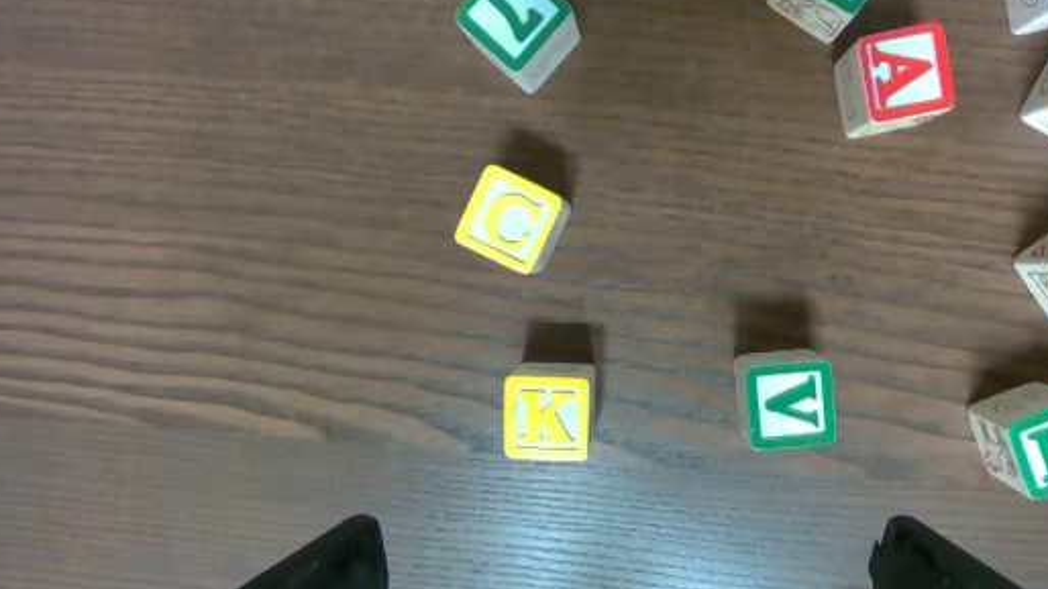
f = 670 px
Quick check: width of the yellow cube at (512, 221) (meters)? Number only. 0.033
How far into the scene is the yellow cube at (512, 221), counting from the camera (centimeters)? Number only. 23.0
